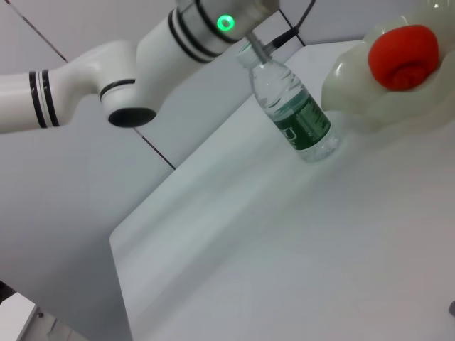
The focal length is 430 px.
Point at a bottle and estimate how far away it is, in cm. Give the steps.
Location: (280, 92)
Opposite edges: (245, 45), (326, 156)
Size in the image = sqrt((326 - 245)^2 + (156 - 45)^2) = 137 px
True size ≈ 18.1 cm
Distance = focal length * true size / size in the image = 430 * 18.1 / 137 = 56.8 cm
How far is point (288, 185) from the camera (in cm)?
59.1
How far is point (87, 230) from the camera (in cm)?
91.6
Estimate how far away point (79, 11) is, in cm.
81.6
